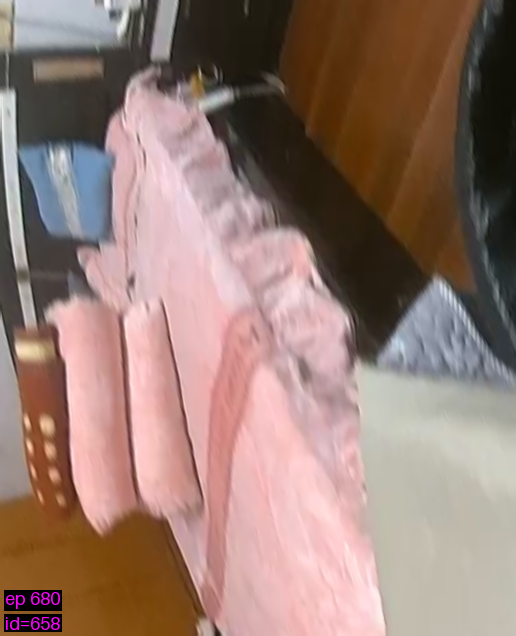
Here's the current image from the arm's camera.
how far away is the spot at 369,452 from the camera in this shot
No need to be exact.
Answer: ~52 centimetres
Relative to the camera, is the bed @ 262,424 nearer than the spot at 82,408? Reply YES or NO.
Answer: YES
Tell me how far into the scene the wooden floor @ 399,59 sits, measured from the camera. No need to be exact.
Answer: ~115 centimetres
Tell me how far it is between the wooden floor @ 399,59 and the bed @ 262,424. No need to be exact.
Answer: ~84 centimetres
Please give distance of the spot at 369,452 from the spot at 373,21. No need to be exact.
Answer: ~111 centimetres
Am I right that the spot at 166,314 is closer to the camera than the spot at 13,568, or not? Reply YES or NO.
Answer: YES
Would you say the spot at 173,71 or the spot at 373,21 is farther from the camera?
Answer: the spot at 173,71
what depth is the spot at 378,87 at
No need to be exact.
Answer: ~123 centimetres
